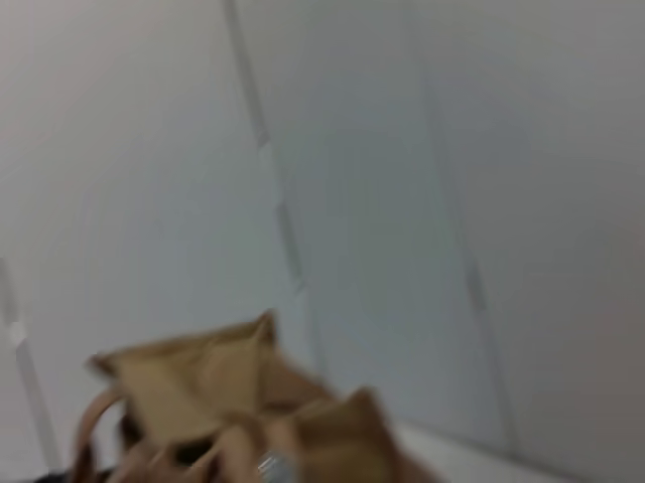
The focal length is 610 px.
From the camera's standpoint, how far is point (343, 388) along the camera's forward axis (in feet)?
3.222

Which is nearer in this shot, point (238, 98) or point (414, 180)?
point (414, 180)

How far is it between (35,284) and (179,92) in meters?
0.341

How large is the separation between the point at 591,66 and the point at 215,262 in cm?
63.4

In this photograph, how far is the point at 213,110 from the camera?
940 millimetres

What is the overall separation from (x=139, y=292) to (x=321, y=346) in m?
0.316

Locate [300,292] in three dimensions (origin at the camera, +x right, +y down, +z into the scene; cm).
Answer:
(-4.7, 8.2, 100.9)

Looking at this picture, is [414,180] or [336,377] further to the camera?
[336,377]

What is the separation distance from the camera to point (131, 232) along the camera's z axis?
0.867 m

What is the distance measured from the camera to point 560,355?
0.550m

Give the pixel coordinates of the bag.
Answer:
[223, 404]

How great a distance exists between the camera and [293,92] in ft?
2.963

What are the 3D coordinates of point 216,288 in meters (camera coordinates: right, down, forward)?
(-0.172, 0.070, 0.932)

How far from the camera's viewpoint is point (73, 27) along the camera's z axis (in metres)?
0.837

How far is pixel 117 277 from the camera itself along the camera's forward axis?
0.855 metres

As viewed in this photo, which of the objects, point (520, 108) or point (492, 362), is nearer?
point (520, 108)

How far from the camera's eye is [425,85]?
1.982 ft

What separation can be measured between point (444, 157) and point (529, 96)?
13.1 cm
